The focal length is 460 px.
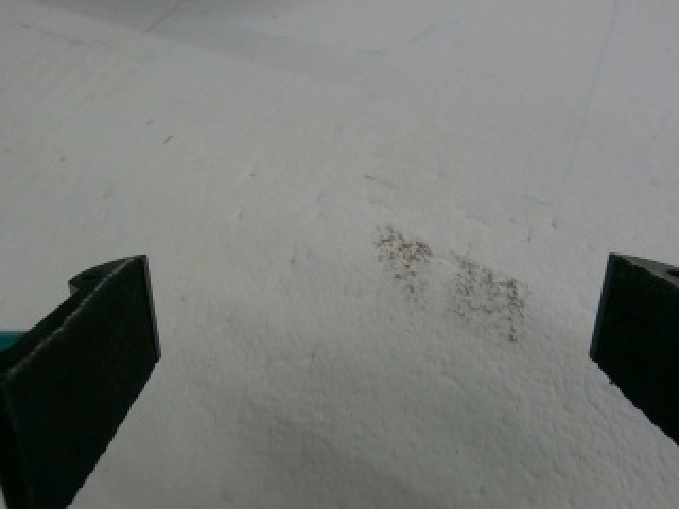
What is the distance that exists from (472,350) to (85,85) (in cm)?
20.3

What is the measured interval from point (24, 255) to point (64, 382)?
127mm

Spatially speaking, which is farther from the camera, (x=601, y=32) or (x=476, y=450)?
(x=601, y=32)

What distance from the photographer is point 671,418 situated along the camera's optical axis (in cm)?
8.0

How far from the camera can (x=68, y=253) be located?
0.534ft

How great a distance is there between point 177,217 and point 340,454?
3.95 inches

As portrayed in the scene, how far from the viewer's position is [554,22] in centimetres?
21.1

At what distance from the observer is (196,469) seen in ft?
0.408

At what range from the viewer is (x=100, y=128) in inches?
7.66

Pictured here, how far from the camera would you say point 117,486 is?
123mm

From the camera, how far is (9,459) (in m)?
0.055

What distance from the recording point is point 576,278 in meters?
0.147

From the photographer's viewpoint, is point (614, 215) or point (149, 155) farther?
point (149, 155)

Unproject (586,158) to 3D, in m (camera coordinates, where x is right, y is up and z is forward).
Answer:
(0.090, 0.035, 0.171)

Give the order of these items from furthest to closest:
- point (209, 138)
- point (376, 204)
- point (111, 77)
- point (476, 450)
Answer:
1. point (111, 77)
2. point (209, 138)
3. point (376, 204)
4. point (476, 450)

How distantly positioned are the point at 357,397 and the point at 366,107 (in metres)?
0.118

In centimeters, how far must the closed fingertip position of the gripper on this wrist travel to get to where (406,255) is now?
4.5

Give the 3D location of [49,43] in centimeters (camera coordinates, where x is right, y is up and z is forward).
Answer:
(-14.8, 10.8, 22.9)

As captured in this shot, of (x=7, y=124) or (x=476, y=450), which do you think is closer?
(x=476, y=450)

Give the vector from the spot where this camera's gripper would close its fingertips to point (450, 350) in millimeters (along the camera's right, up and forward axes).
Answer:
(28, -22, 25)

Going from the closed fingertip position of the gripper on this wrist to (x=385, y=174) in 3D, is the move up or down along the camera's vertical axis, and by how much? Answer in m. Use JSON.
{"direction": "up", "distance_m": 0.036}

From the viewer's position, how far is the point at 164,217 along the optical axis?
168mm

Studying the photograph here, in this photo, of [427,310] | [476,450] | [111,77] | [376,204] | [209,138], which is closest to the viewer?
[476,450]

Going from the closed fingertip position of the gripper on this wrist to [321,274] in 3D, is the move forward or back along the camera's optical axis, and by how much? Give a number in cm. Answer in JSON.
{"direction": "forward", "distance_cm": 4.0}

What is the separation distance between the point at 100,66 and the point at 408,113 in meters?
0.149

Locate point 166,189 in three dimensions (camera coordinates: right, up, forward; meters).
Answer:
(-0.066, 0.025, 0.175)

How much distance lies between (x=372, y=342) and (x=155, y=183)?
0.342 feet
